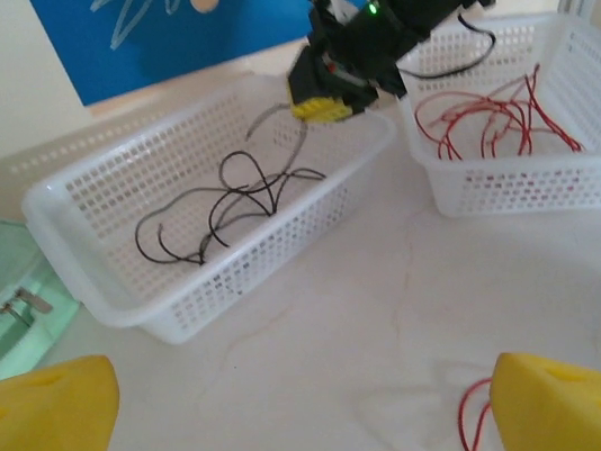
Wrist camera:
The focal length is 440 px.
Work out how far the point at [393, 254] is from the camera's viewpoint. [cm] No need to be exact. Spell it out.

forty-seven centimetres

does the point at [128, 331] exceed 26 centimetres in distance from the camera
Yes or no?

yes

Find the distance between the point at [350, 9] and the camera. [cm] No need to be exact. Spell it out.

forty-two centimetres

Estimate the distance between the camera and the point at [136, 77]. [cm] No need to be exact. Spell it out.

fifty-six centimetres

which one closer to camera, the point at [451, 393] or the point at [236, 136]?

the point at [451, 393]

Depth reading at the point at [46, 146], in cm? No need to be exact. Spell it out.

fifty-seven centimetres

Estimate how far the point at [46, 146] lies from the point at [236, 136] in the physical scene. [cm] No need to be exact. Spell it out.

twenty-five centimetres

If you stretched a string from the point at [350, 9] straight to the point at [393, 254], how long would it be, in cm? No need to be exact. Spell it out.

twenty-five centimetres

